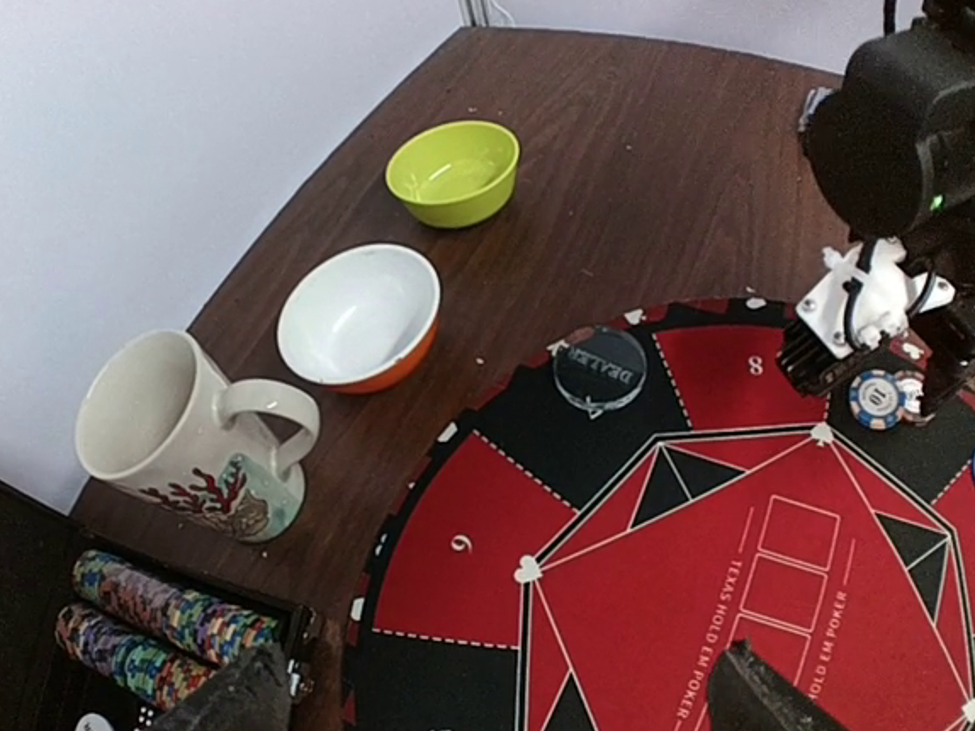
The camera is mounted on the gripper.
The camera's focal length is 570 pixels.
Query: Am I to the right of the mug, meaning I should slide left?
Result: yes
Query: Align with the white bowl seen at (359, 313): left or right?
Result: left
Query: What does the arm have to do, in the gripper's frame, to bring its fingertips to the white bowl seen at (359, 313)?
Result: left: 10.5 cm, down: 3.6 cm and forward: 33.5 cm
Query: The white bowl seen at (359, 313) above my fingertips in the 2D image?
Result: yes
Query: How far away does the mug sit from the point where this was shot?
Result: 25.2 cm
